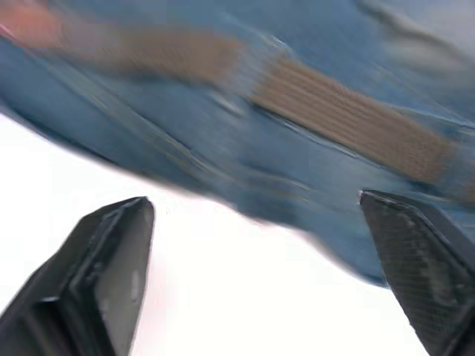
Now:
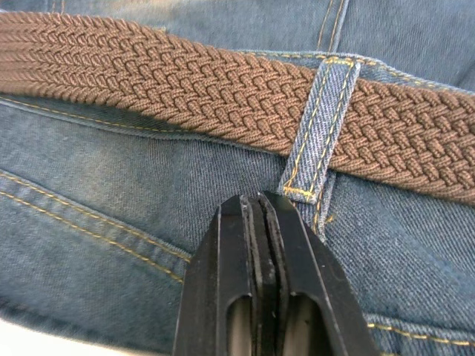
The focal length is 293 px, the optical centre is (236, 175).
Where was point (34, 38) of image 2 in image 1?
out of view
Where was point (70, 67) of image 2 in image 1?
out of view
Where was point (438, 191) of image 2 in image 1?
[240, 92]
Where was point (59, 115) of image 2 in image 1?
out of view
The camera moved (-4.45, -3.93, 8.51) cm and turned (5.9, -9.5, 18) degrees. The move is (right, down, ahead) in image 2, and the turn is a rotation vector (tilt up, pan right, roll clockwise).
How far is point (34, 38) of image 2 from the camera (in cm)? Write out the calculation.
In image 1: out of view, so can't triangulate
Depth by eye ~ 12.1 cm
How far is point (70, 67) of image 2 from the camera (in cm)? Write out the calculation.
In image 1: out of view, so can't triangulate
Depth by eye ~ 11.5 cm
